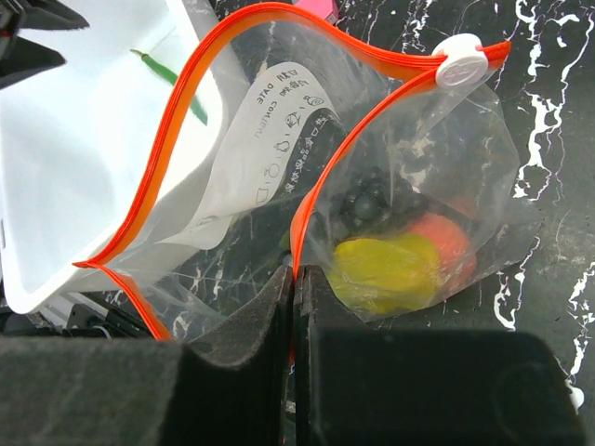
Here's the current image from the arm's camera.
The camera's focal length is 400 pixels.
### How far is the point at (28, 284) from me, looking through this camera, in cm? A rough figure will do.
about 42 centimetres

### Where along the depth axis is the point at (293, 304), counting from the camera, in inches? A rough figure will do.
about 5 inches

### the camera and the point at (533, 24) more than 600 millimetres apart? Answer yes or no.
no

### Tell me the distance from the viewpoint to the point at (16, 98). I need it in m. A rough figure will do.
about 0.56 metres

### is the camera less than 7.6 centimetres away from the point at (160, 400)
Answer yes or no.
yes

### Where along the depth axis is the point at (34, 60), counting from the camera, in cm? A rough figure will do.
about 42 centimetres

